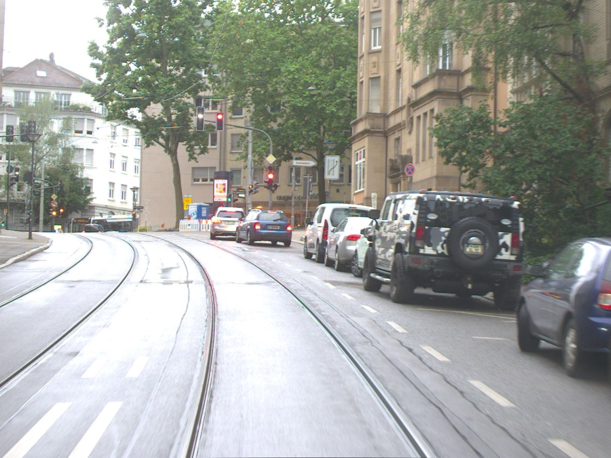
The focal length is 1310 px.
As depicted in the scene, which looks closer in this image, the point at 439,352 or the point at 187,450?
the point at 187,450

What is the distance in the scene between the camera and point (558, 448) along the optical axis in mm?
8565

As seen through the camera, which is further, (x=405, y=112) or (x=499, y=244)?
(x=405, y=112)

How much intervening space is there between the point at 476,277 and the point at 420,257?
3.22 ft

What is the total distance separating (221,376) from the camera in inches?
459

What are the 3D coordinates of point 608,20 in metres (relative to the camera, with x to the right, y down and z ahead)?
(8.46, -5.81, 36.50)

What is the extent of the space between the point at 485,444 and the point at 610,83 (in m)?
25.6

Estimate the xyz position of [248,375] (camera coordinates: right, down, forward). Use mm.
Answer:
(-508, 1287, 11547)

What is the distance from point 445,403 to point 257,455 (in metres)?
2.85

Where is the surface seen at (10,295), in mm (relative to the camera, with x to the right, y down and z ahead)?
(-4741, 1057, 21038)

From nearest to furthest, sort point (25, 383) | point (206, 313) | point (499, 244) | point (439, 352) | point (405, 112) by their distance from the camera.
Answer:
point (25, 383), point (439, 352), point (206, 313), point (499, 244), point (405, 112)

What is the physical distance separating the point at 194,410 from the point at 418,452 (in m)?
2.20

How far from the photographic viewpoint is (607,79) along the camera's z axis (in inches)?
1434

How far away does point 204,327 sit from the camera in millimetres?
16073

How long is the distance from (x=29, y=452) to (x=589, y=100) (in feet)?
83.4

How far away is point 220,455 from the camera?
26.5ft

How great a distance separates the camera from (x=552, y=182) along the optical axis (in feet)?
101

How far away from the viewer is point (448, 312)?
64.7 ft

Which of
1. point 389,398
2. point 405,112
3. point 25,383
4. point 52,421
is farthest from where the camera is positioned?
point 405,112

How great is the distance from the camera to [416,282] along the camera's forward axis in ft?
72.0

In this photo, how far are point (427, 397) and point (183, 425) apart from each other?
2.48 m

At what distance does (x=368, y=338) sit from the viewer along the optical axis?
15.0 metres
